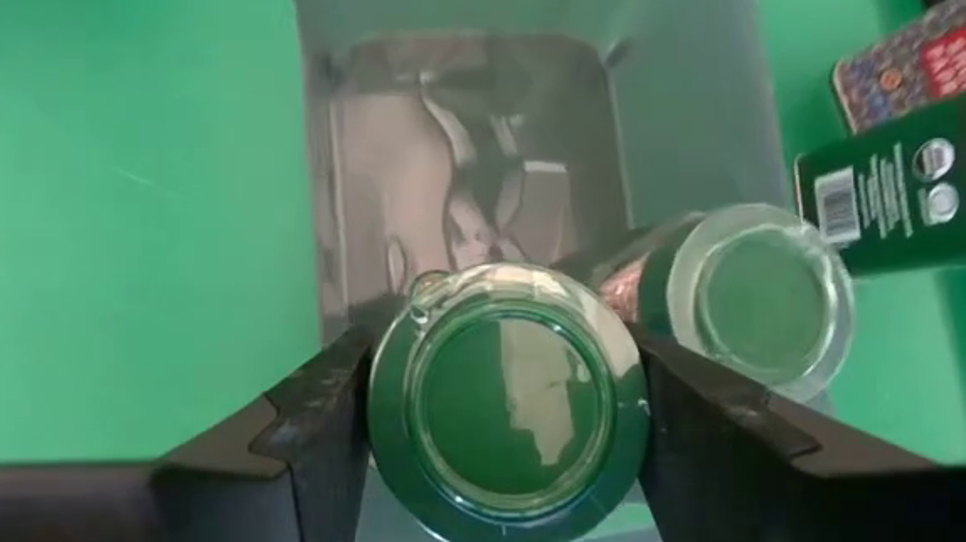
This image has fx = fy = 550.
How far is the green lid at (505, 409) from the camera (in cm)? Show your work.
Real size ≈ 4.2 cm
Edge pixels: (369, 409), (643, 409)
Size in the image = 643 − 369 = 274 px
Depth = focal length × real size / size in the image = 550 × 4.2 / 274 = 8.4 cm
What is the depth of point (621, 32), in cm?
22.5
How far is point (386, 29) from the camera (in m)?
0.223
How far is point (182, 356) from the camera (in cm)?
20.6
